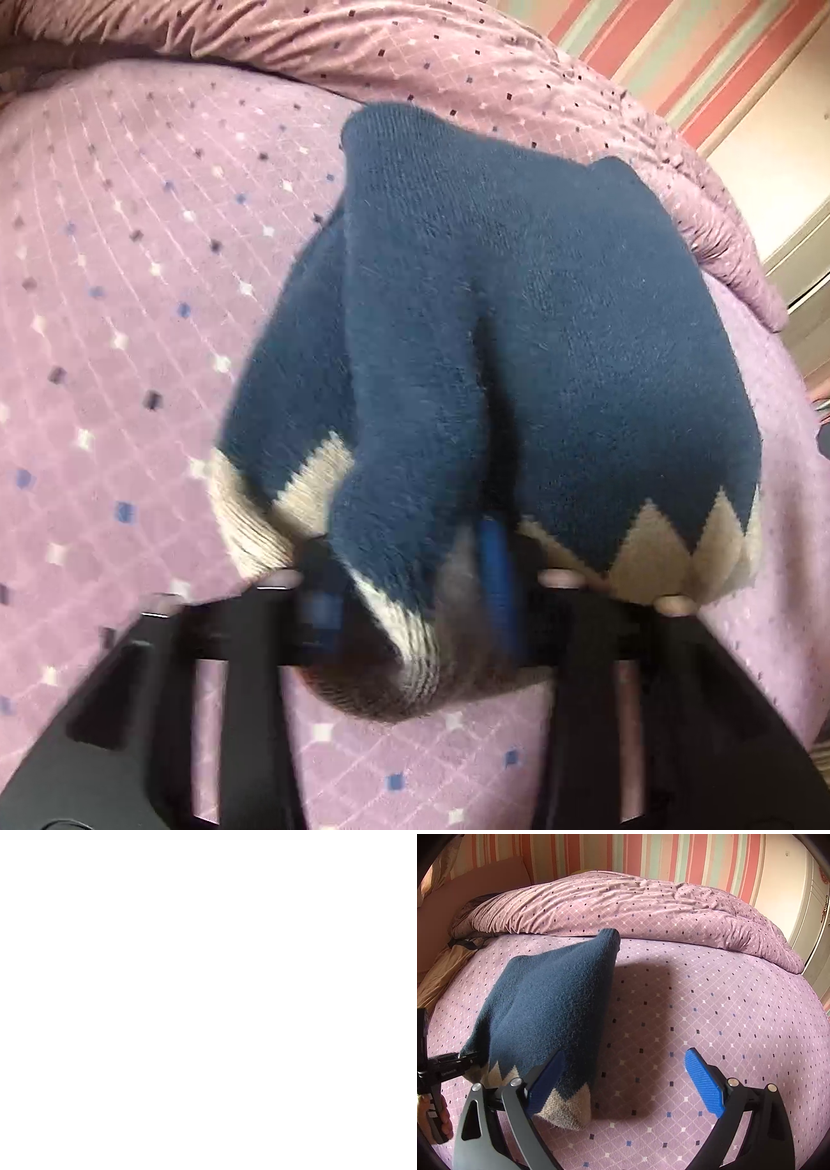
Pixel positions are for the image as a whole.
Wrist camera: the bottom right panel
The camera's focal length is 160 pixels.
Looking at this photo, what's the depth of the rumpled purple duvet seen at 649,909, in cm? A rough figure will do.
I'd say 43 cm.

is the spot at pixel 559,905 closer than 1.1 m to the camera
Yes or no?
yes

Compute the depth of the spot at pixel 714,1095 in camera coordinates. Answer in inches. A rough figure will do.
Approximately 3 in.

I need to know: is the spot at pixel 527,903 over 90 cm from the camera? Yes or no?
no

